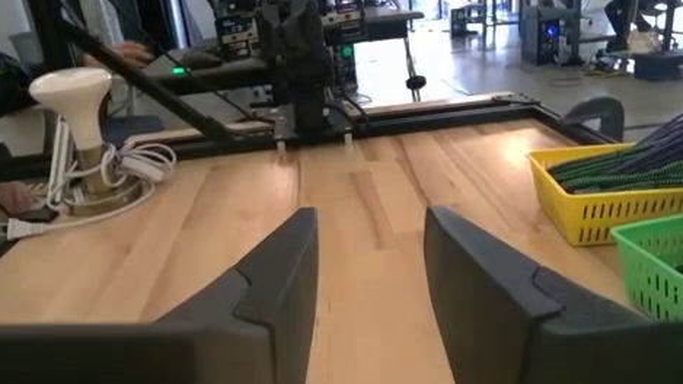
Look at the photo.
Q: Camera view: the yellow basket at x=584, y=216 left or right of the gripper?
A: Right
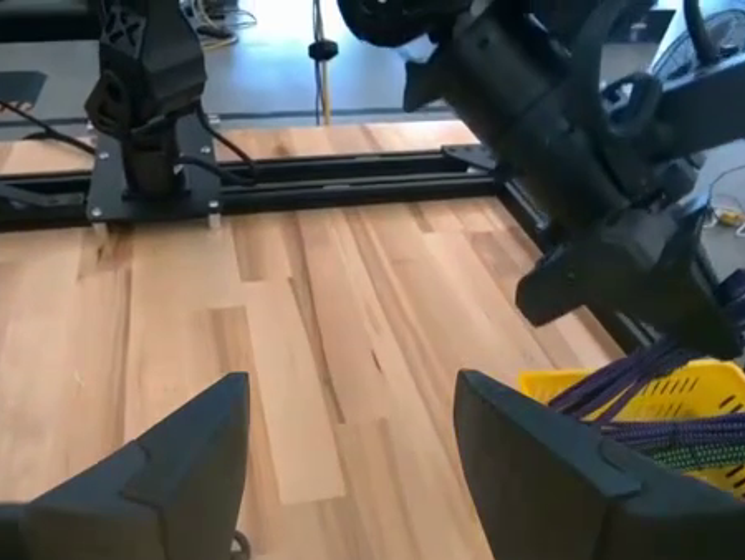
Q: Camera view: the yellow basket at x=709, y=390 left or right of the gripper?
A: Right
